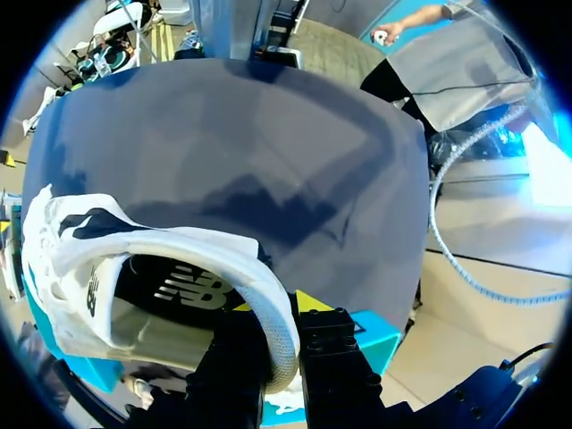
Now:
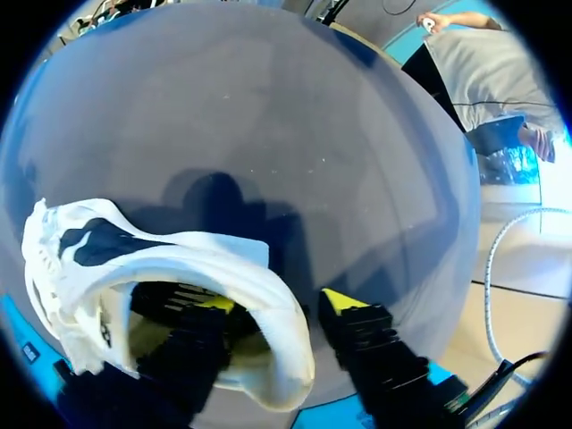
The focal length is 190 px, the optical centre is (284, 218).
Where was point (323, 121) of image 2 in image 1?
[228, 133]
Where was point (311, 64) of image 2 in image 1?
[225, 100]
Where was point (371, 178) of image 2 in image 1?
[257, 157]
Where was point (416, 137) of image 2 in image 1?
[309, 122]
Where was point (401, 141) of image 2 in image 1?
[289, 130]
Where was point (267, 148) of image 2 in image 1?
[199, 153]
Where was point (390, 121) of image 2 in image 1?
[279, 119]
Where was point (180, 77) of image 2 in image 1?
[161, 124]
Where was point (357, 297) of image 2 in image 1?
[253, 224]
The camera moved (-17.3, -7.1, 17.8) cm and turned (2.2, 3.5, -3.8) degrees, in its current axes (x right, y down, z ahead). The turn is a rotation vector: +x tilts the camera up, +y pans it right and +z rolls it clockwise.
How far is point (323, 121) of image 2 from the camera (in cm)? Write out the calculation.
In image 1: (228, 133)
Lens distortion: too large to triangulate
Depth by eye ≈ 18.2 cm
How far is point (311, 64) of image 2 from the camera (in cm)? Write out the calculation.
In image 1: (225, 100)
Lens distortion: too large to triangulate
Depth by eye ≈ 17.8 cm
